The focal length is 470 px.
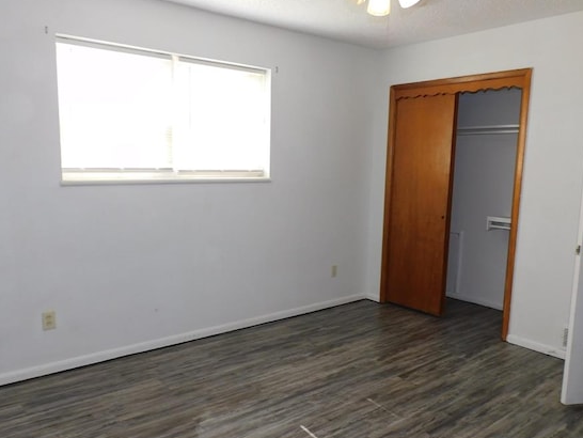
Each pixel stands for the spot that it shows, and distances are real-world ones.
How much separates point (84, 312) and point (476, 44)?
3.63 metres

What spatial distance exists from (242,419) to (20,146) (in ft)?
6.69

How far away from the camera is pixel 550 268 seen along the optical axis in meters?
3.56

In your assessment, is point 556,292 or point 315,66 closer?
point 556,292

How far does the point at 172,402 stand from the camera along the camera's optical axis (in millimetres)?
2727

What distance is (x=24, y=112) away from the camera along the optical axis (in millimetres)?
2799

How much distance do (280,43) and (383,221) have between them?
1.95m

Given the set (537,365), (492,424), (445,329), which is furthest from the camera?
(445,329)

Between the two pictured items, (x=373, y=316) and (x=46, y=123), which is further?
(x=373, y=316)

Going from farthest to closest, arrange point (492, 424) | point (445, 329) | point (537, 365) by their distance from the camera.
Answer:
point (445, 329) → point (537, 365) → point (492, 424)

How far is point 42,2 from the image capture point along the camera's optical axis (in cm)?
282

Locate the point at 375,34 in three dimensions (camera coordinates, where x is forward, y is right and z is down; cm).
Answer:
(406, 71, -156)

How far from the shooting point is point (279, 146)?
4.03m

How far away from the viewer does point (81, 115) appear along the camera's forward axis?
10.1 ft

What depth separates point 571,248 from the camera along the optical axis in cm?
344

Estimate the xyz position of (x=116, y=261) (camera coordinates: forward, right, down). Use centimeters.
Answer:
(323, -120, 29)

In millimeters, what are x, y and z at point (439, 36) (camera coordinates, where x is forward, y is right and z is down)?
(4080, 1258, -1547)

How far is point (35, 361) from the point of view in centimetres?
295

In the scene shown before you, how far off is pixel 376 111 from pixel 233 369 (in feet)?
9.33

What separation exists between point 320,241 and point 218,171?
4.10 ft

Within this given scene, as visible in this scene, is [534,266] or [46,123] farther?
[534,266]

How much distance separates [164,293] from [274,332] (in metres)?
0.98

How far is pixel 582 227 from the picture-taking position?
8.61 ft
